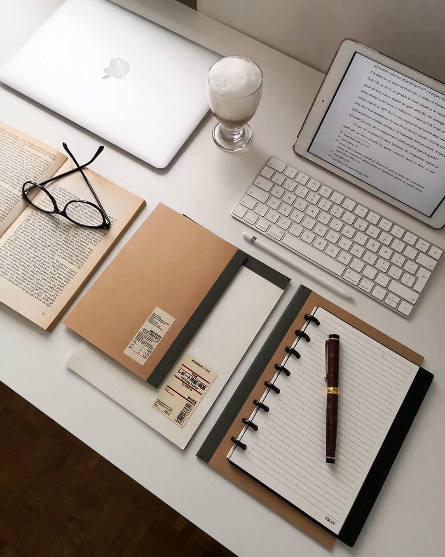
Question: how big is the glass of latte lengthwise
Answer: 5 inches.

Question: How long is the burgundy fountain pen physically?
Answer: 6 inches.

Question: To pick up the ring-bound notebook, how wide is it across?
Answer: 8 inches.

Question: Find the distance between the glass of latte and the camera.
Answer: 31 inches.

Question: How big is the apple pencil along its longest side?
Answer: 6 inches.

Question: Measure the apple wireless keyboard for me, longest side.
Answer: 10 inches.

